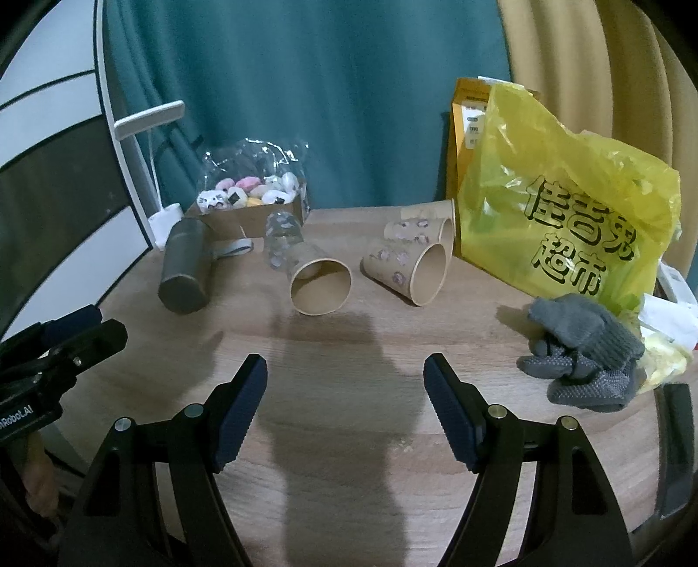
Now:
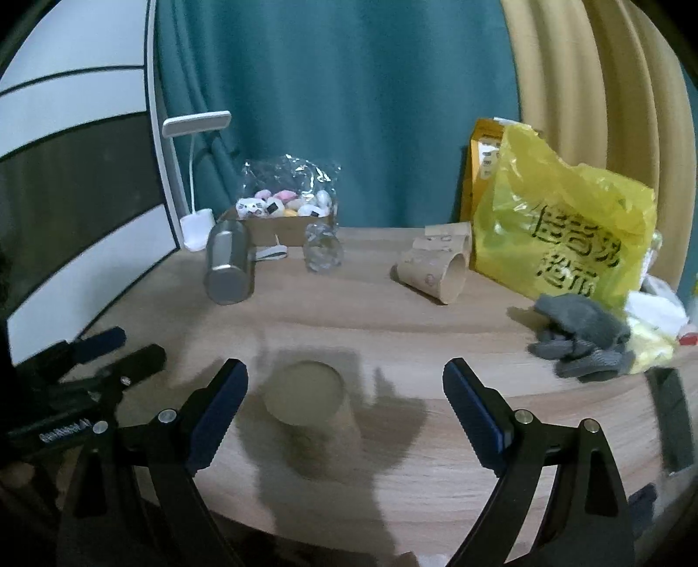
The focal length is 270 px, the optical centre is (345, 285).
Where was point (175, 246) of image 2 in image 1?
[147, 246]
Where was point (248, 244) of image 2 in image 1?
[210, 241]
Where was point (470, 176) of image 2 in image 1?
[454, 146]
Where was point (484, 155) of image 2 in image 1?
[470, 121]
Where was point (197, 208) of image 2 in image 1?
[166, 204]
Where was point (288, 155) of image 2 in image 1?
[248, 139]
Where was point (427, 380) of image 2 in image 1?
[387, 408]
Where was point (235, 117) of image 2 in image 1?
[192, 105]
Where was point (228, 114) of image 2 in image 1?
[181, 103]
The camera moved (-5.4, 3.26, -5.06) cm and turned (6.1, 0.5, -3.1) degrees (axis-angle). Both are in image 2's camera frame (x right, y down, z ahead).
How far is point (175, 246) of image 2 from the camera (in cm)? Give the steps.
Match in image 1: (147, 246)
Lens distortion: too large to triangulate
Estimated depth ≈ 57.7 cm
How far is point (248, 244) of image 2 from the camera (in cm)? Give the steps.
Match in image 1: (210, 241)
Lens distortion: too large to triangulate
Estimated depth ≈ 43.3 cm
